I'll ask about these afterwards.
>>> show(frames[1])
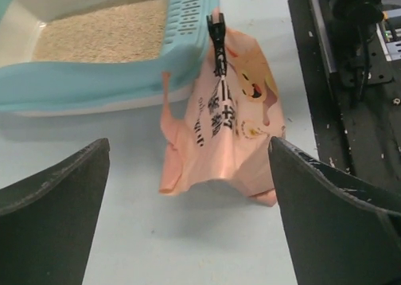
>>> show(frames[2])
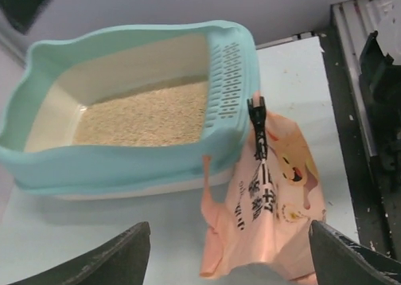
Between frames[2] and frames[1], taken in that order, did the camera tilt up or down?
down
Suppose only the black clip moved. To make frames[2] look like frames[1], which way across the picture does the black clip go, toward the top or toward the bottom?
toward the top
